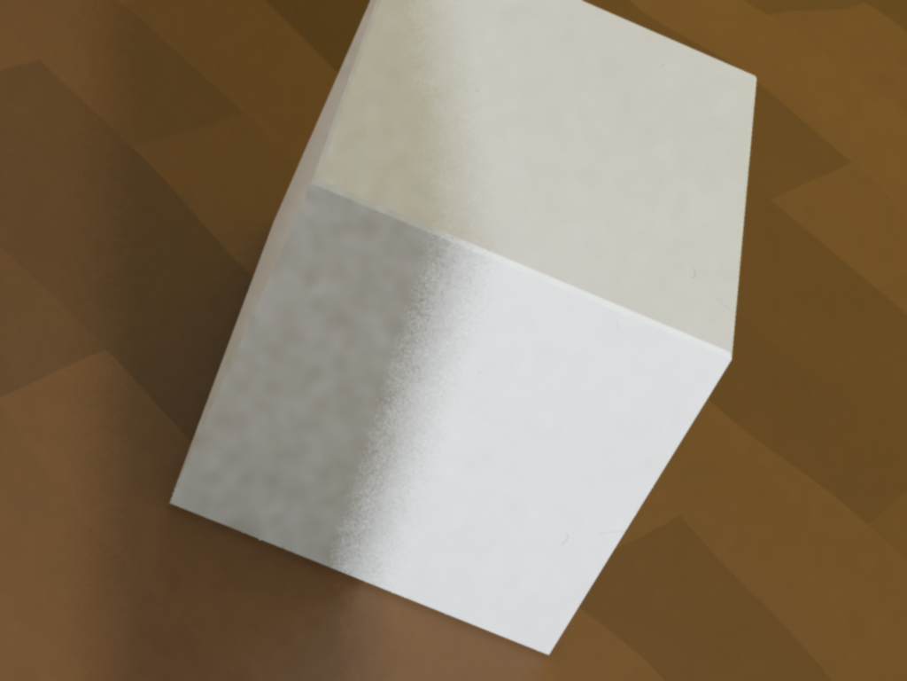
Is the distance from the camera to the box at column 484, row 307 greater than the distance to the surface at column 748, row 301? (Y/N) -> N
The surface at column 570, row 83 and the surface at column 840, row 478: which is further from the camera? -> surface at column 840, row 478
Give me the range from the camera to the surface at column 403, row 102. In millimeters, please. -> 464
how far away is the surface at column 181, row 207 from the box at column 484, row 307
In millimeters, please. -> 136
